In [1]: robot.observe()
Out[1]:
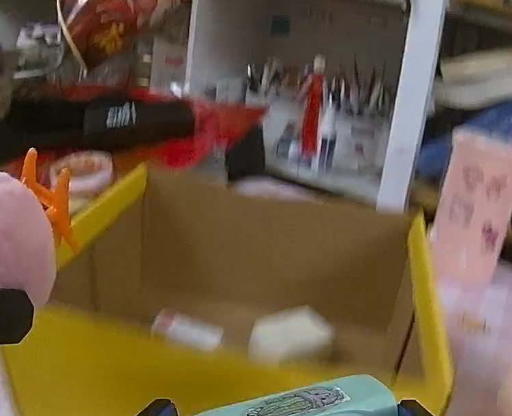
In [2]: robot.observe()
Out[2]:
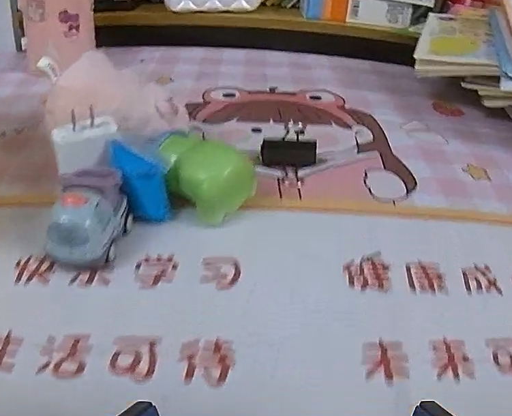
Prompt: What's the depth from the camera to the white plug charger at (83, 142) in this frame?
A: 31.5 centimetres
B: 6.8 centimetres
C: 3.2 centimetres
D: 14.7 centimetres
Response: A: 31.5 centimetres

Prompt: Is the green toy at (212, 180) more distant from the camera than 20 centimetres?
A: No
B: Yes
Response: B: Yes

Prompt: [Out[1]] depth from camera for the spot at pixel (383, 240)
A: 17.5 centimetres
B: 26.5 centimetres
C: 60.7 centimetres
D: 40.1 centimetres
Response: D: 40.1 centimetres

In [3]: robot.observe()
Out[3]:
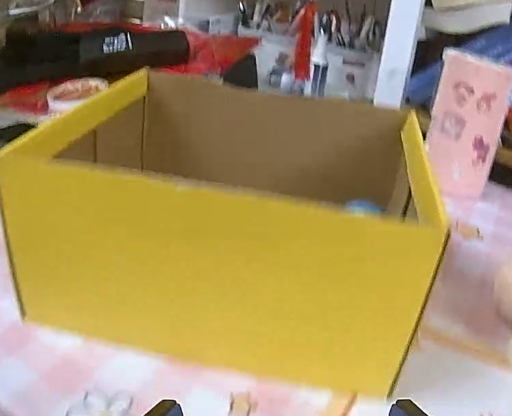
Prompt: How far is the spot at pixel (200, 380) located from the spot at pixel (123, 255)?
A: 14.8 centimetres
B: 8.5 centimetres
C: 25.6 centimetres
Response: B: 8.5 centimetres

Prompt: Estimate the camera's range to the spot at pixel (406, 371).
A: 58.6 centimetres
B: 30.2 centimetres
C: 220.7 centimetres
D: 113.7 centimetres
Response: B: 30.2 centimetres

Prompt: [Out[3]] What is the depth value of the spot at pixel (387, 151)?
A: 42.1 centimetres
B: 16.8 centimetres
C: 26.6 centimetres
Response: A: 42.1 centimetres

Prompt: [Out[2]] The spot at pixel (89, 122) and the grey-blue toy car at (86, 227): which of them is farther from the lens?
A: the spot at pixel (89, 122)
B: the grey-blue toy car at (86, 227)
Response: A: the spot at pixel (89, 122)

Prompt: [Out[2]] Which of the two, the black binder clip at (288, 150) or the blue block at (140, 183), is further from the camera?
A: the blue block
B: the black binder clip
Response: B: the black binder clip

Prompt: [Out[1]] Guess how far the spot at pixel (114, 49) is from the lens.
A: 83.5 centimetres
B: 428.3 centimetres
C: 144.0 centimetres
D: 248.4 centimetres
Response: A: 83.5 centimetres

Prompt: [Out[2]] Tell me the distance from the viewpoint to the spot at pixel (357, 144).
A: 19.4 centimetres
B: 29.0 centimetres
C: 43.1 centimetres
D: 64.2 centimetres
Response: C: 43.1 centimetres

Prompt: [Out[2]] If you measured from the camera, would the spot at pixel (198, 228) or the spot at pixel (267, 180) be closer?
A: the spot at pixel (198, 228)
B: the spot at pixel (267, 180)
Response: A: the spot at pixel (198, 228)

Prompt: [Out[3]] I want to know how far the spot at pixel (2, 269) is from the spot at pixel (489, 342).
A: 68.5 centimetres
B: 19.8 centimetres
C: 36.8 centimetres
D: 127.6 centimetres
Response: C: 36.8 centimetres

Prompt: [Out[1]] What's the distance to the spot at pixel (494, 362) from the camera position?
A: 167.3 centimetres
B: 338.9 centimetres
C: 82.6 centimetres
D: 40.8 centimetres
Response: D: 40.8 centimetres

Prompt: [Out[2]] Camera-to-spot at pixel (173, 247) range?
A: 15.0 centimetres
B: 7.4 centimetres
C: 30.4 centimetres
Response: C: 30.4 centimetres

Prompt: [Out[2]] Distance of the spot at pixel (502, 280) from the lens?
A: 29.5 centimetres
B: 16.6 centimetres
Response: A: 29.5 centimetres

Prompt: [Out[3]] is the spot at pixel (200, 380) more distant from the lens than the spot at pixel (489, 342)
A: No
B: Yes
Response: A: No

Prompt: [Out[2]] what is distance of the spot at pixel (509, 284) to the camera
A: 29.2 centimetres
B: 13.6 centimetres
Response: A: 29.2 centimetres

